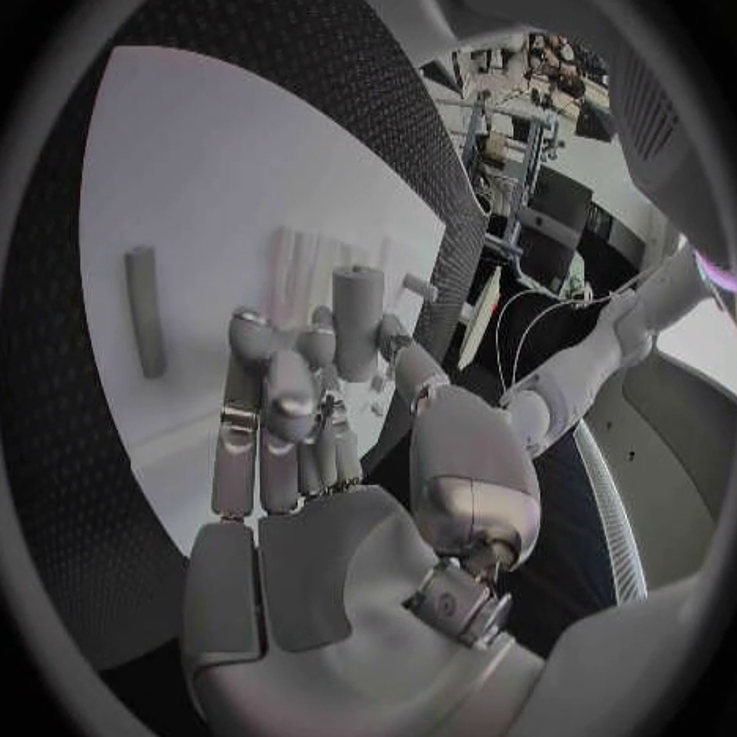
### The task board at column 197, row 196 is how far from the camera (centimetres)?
6.9 centimetres

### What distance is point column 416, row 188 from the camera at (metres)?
0.211 metres

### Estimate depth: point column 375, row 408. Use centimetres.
32.6 centimetres

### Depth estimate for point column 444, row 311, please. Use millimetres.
515 millimetres

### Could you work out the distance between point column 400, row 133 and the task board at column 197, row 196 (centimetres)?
18.1 centimetres

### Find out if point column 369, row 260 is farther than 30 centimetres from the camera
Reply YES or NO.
NO

